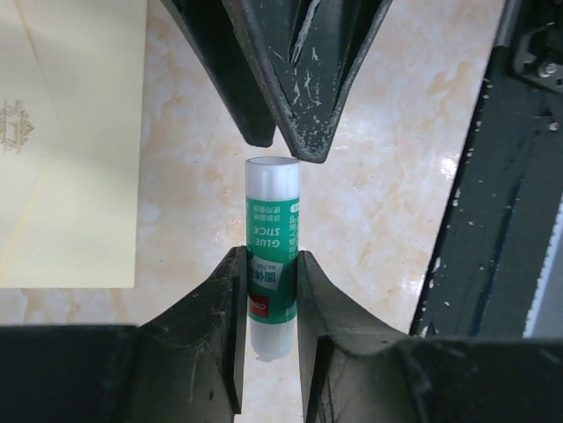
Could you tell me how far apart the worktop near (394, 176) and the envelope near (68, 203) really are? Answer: 0.259m
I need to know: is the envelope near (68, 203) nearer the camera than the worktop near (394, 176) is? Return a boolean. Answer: true
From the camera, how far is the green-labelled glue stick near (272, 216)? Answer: 0.129m
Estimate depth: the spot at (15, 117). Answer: 0.250m
